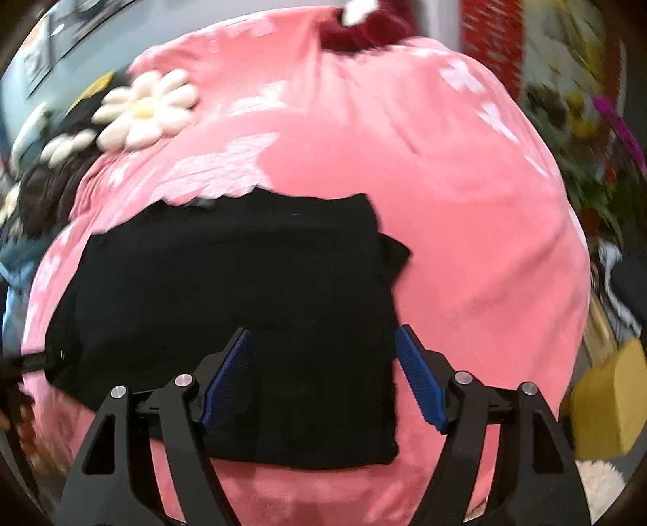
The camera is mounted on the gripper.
Query: Would the surface at (521, 202) be farther from the viewpoint than the surface at (396, 464)?
Result: Yes.
Query: Does the gap between the lens and the surface at (313, 84) exceed 990 mm?
Result: No.
Query: The surface at (250, 175) vs the surface at (268, 377): how much deeper into the scene is the first? A rough figure will do.
Result: The additional distance from the camera to the surface at (250, 175), beyond the surface at (268, 377), is 168 mm.
Query: How far is the surface at (217, 373) from where the picture was taken? A rough figure will do.
Result: From where the picture was taken, the surface at (217, 373) is about 77 mm away.
Query: From this vantage point, how far off is the surface at (366, 54)? A rough figure will do.
Result: The distance from the camera to the surface at (366, 54) is 673 mm.
Query: Let me check the distance from the surface at (268, 377) to the surface at (366, 54). A rough figure will do.
Result: Going straight from the surface at (268, 377) to the surface at (366, 54) covers 1015 mm.
